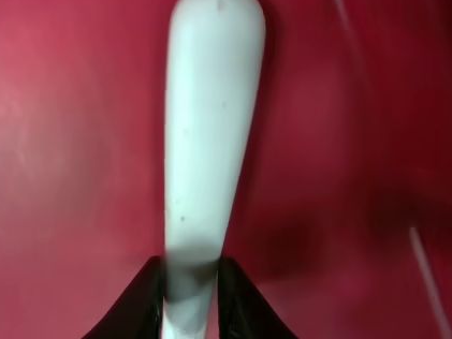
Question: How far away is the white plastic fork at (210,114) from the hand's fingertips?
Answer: 45 mm.

